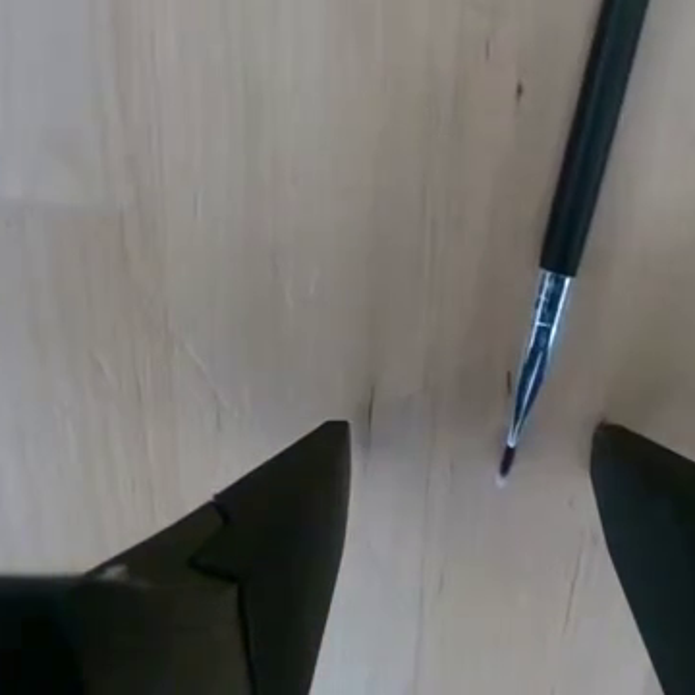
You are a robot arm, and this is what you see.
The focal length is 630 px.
How far across, left or right, is the silver ferrule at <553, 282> from the jaws?
0.4 inches right
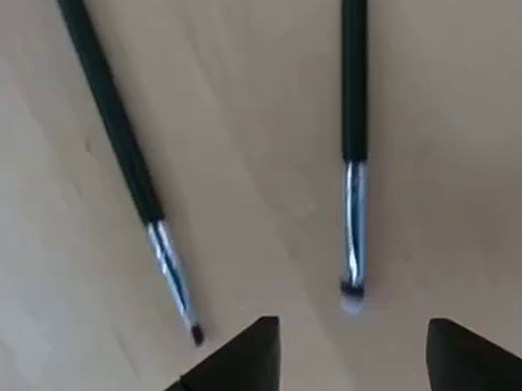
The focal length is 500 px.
How far across, left or right, is the silver ferrule at <168, 259> from the jaws?
2.0 inches left
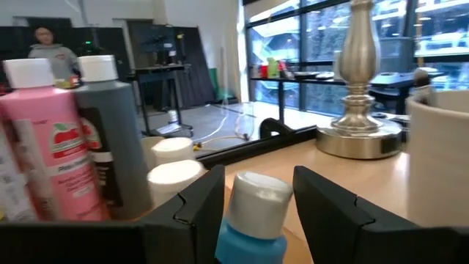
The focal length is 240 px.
How far across, left or right, is the pink bottle at <38, 105> from the jaws?
6.6 inches left
